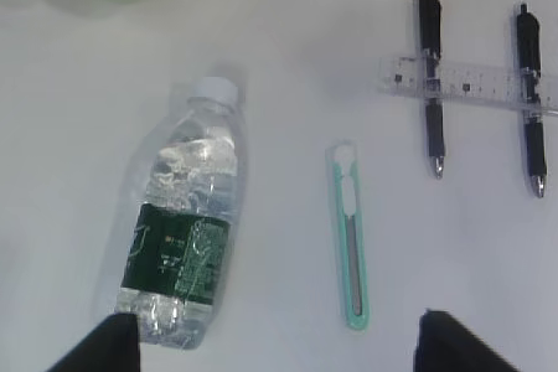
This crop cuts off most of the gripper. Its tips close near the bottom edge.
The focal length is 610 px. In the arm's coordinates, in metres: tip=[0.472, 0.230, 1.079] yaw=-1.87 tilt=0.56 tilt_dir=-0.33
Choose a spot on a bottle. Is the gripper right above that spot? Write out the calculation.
Bottle: at (189, 208)
Going straight down, the gripper lands at: (259, 327)
Gap right in the picture: about -0.046 m
Gap up in the picture: about 0.073 m
Picture right, in the arm's axes = (cos(yaw), sin(yaw)) = (cos(-1.87), sin(-1.87)) = (-0.295, -0.956)
Picture up, in the arm's axes = (-sin(yaw), cos(yaw)) = (0.956, -0.295)
Move = gap right * picture right + gap up * picture up = -0.046 * (-0.295, -0.956) + 0.073 * (0.956, -0.295) = (0.083, 0.022) m
New position = tip + move = (0.472, 0.230) + (0.083, 0.022) = (0.555, 0.252) m
Length of the move = sqrt(0.083^2 + 0.022^2) = 0.086 m
Lined up (within 0.02 m)? 0.086 >= 0.02, so no
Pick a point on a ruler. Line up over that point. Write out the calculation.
Ruler: at (476, 84)
Going straight down, the gripper lands at: (259, 327)
Gap right in the picture: about 0.155 m
Gap up in the picture: about 0.176 m
Picture right, in the arm's axes = (cos(yaw), sin(yaw)) = (cos(-1.87), sin(-1.87)) = (-0.295, -0.956)
Picture up, in the arm's axes = (-sin(yaw), cos(yaw)) = (0.956, -0.295)
Move = gap right * picture right + gap up * picture up = 0.155 * (-0.295, -0.956) + 0.176 * (0.956, -0.295) = (0.123, -0.200) m
New position = tip + move = (0.472, 0.230) + (0.123, -0.200) = (0.595, 0.030) m
Length of the move = sqrt(0.123^2 + (-0.200)^2) = 0.235 m
Lined up already (within 0.02 m)? 0.235 >= 0.02, so no
